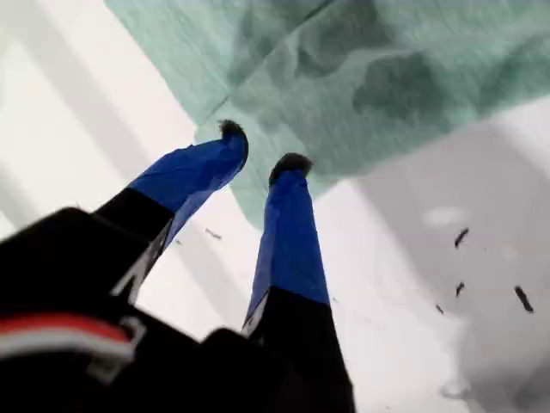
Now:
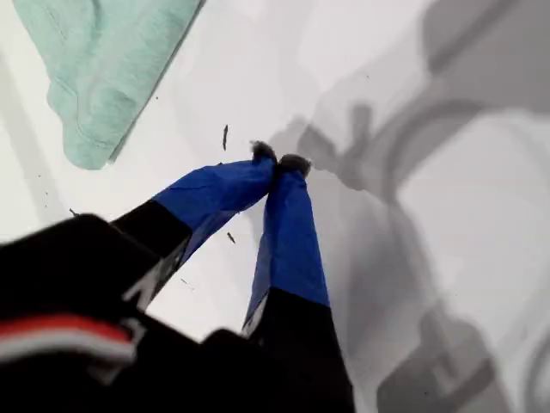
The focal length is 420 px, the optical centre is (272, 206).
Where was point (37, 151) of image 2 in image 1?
[141, 143]
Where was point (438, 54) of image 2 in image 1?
out of view
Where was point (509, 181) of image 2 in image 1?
out of view
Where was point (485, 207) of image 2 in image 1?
out of view
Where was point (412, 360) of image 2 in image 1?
out of view
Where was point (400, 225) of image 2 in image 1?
out of view
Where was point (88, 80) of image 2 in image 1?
[240, 102]
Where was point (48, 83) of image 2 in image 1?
[156, 76]
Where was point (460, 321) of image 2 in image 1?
out of view
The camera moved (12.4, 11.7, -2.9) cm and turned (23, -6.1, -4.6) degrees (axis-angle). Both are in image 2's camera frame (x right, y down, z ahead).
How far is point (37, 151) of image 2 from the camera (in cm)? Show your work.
Same point in image 1: (141, 143)
Lens distortion: small
Corrected for the turn = (141, 143) rotated by (-23, 6.1, 4.6) degrees = (186, 305)
Parallax in y = 305 − 151 = 154 px
Pixels from centre = 305 − 206 = 99 px
Depth = (focal length × move down − pixels from centre × move ahead) / parallax = (420 × 11.7 − 99 × (-2.9)) / 154 = (4914 − (-287.1)) / 154 = 5201.1 / 154 = 33.8 cm
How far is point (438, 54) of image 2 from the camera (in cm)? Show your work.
Same point in image 1: out of view, so can't triangulate
Depth ≈ 16.2 cm
